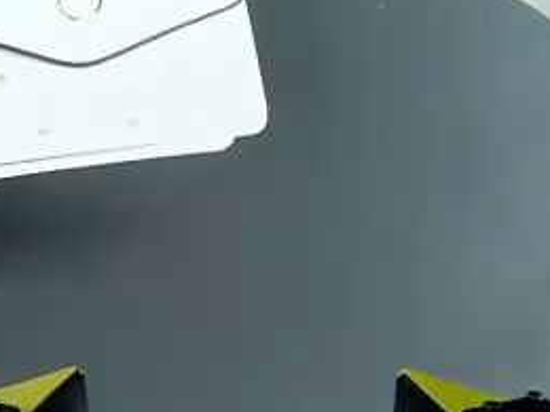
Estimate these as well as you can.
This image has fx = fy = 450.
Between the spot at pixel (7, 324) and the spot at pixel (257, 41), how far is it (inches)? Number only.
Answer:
10.1
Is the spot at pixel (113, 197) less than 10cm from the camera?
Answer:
no
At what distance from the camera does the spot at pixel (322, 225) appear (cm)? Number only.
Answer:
33.3
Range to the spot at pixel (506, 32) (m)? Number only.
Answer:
0.449
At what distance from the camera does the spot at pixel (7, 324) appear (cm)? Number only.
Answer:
23.5
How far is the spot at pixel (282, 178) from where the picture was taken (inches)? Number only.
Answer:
12.5
